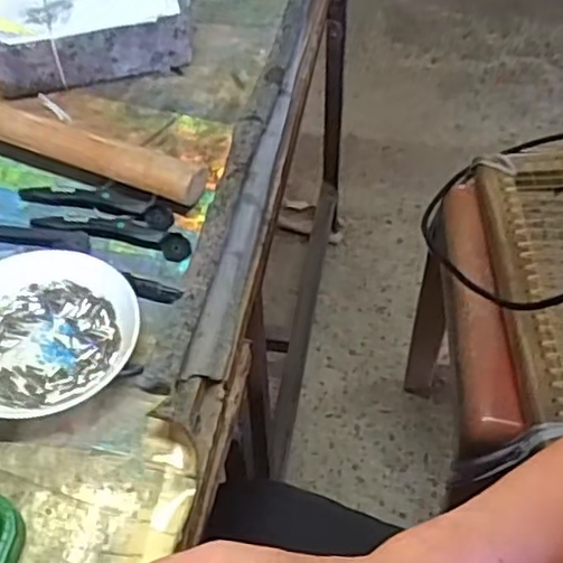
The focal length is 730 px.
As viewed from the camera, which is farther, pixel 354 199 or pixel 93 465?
pixel 354 199

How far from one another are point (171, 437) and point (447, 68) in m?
1.230

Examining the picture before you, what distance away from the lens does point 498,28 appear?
59.23 inches

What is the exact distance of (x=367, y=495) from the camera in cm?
92.8

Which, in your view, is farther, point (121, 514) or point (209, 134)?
point (209, 134)

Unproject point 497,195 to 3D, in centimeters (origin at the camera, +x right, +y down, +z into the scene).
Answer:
(19.4, -7.2, 69.5)

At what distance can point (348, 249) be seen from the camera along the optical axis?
122.2 centimetres

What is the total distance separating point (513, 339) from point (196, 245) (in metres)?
0.267

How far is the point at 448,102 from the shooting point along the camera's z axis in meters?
1.412

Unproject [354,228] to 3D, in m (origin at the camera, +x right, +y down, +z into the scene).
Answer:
(0.118, -0.078, 1.249)

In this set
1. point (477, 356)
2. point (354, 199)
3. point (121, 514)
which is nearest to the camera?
point (121, 514)

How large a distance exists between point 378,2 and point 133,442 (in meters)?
1.459

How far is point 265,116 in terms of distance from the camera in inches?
22.11

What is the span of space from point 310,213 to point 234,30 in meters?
0.641

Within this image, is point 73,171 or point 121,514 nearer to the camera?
point 121,514

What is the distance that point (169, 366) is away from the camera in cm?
41.0

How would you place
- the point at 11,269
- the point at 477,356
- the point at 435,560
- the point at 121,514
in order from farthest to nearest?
the point at 477,356 > the point at 11,269 > the point at 121,514 > the point at 435,560

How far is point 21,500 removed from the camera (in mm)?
368

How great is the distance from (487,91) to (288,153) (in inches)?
37.46

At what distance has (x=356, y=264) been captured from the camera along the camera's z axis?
3.950 ft

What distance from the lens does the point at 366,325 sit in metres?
1.118

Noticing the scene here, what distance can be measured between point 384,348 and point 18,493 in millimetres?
765

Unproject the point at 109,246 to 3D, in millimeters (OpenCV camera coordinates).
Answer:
(-113, -20, 489)
